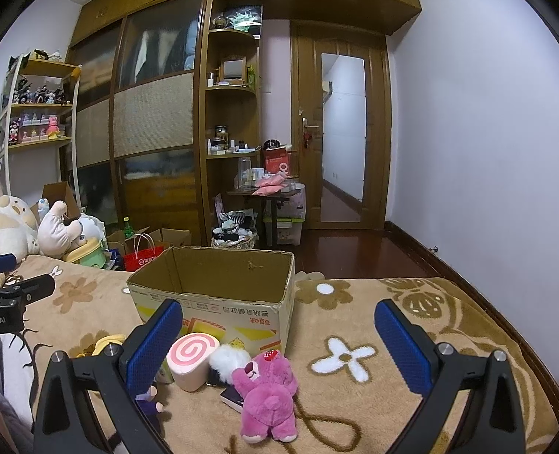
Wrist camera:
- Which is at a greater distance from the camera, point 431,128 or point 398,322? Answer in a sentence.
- It would be point 431,128.
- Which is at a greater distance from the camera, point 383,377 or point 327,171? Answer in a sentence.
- It would be point 327,171.
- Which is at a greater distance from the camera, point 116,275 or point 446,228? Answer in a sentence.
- It would be point 446,228.
